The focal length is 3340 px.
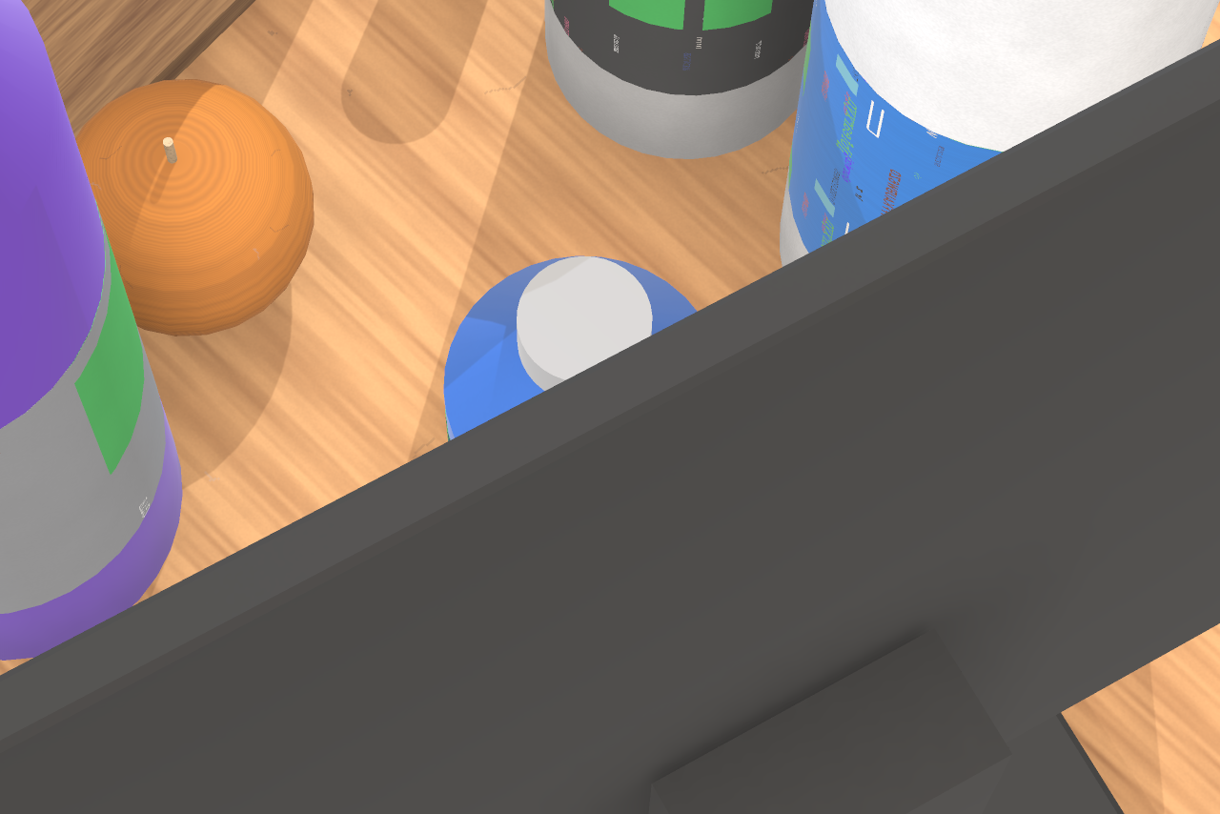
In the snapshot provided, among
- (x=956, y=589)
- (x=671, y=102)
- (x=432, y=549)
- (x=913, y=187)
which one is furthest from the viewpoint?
(x=671, y=102)

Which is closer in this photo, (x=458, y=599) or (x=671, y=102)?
(x=458, y=599)

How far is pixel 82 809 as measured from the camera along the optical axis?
40.2 centimetres

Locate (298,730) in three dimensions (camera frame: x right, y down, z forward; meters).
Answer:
(-0.039, 0.041, 0.421)

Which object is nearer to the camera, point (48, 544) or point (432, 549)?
point (432, 549)

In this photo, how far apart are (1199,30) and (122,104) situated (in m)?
0.282

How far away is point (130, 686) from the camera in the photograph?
37.1 cm

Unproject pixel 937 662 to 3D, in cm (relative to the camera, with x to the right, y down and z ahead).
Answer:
(5.5, 4.3, 56.2)

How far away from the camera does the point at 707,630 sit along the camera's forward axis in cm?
48.8

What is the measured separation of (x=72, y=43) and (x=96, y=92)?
0.016 metres

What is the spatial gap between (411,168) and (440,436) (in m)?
0.077

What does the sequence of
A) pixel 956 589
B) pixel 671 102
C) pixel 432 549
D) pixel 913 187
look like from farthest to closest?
pixel 671 102
pixel 913 187
pixel 956 589
pixel 432 549

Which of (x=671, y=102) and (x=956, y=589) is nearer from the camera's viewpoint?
(x=956, y=589)

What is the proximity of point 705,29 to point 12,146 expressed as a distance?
0.240 metres

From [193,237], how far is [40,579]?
9.5cm

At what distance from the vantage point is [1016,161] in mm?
392

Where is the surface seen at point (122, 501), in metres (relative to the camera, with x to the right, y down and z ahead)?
(-0.116, 0.023, 0.797)

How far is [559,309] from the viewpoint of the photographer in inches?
29.04

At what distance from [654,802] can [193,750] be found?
16.9 centimetres

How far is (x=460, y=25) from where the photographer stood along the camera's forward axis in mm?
913

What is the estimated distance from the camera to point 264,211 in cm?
83.7

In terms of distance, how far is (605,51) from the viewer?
85.4 centimetres

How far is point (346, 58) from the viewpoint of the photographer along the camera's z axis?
2.982ft
